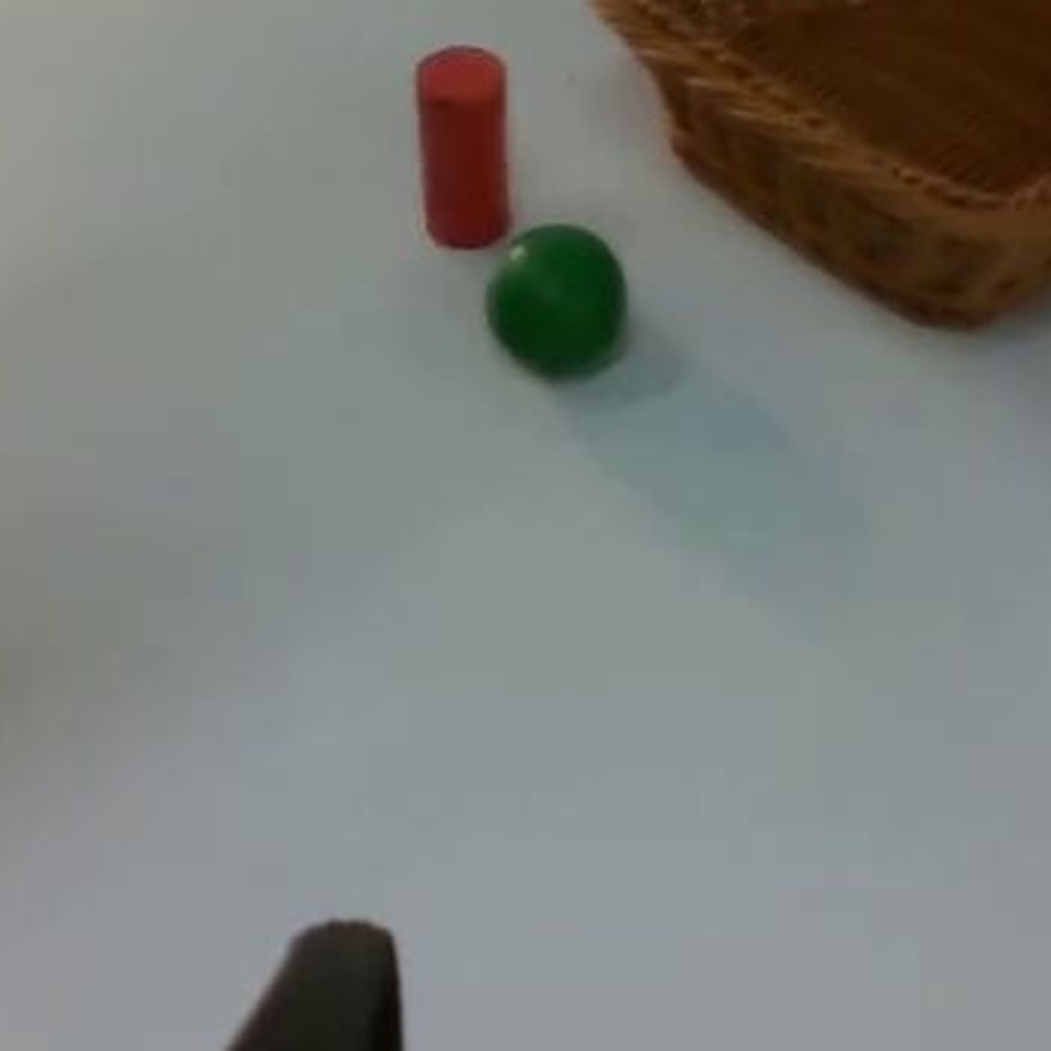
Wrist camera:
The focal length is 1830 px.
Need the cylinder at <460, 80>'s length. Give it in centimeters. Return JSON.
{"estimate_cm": 6.3}

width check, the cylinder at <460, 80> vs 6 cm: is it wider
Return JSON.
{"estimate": false}

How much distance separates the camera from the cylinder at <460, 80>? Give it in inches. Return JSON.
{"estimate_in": 22.7}

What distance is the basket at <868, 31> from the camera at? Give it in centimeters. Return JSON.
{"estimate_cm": 67.2}

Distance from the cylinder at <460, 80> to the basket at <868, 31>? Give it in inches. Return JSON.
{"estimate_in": 7.1}

